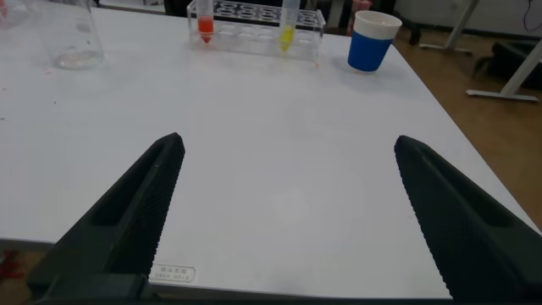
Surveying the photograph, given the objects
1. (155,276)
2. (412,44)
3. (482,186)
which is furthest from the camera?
(412,44)

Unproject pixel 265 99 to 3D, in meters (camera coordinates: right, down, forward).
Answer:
(-0.005, -0.083, 0.408)

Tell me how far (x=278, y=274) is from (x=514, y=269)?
6.81 inches

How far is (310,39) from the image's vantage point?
598mm

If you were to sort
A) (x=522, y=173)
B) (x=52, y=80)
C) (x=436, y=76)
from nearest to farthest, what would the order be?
(x=52, y=80) → (x=522, y=173) → (x=436, y=76)

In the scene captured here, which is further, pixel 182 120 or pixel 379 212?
pixel 182 120

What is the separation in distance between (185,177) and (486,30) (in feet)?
14.185

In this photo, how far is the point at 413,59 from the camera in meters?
2.488

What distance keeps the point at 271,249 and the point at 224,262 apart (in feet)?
0.133

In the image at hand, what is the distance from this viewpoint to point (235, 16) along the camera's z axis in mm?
517

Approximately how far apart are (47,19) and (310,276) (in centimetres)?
45.9

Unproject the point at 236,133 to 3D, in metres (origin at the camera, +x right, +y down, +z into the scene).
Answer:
(-0.041, -0.028, 0.346)

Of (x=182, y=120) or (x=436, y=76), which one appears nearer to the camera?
(x=182, y=120)

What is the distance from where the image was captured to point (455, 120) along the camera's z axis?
1804 millimetres

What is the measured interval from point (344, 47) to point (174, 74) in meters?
0.360

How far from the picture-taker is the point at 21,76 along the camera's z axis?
39.2 cm

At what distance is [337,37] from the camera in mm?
625

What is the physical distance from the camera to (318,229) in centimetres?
25.6

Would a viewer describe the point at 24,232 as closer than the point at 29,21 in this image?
Yes

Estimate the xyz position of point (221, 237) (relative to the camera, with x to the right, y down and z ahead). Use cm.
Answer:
(-4.2, 7.1, 24.0)

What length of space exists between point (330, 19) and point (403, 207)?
167.7cm

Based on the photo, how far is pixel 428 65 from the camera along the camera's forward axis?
2424 mm

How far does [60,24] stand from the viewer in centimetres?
37.4
